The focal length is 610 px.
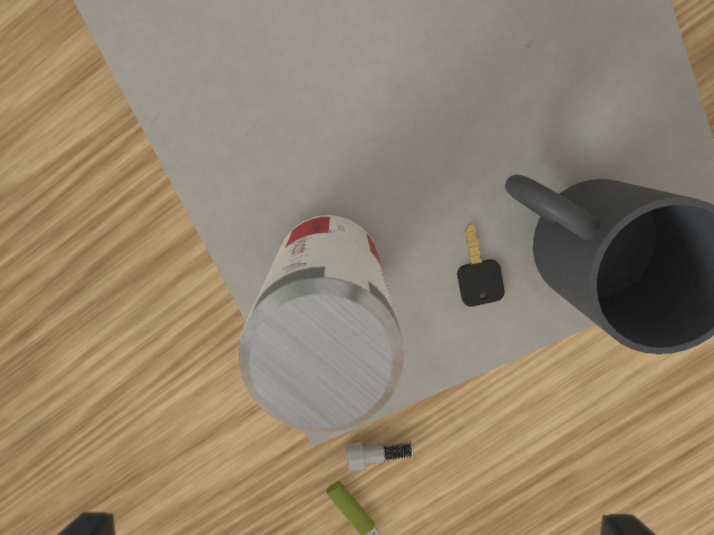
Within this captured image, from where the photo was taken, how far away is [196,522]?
357mm

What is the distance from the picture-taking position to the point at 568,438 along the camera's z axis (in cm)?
35.1

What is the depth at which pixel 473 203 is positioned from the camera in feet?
1.036

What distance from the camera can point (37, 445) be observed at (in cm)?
34.3

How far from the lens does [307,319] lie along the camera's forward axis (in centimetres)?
18.8

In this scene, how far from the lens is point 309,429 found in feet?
0.653

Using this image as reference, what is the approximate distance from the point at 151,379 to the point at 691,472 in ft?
1.039

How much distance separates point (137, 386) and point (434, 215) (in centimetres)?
18.7

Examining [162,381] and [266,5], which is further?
[162,381]

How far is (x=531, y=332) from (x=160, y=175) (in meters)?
0.214

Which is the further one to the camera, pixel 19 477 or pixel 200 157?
pixel 19 477

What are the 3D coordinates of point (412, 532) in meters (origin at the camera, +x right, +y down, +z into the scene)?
(0.033, 0.158, 0.363)

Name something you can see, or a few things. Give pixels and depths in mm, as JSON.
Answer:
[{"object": "mug", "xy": [636, 266], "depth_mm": 322}, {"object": "can", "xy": [322, 330], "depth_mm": 189}, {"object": "key", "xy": [479, 275], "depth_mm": 322}, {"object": "plug", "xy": [351, 509], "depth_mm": 350}, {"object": "bolt", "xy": [374, 454], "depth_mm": 337}]

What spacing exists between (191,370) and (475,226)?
17.3 cm

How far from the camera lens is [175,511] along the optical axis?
0.355 m

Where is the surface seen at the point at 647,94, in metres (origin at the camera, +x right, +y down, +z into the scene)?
(0.146, -0.087, 0.305)

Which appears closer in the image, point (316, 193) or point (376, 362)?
point (376, 362)

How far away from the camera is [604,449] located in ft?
1.159
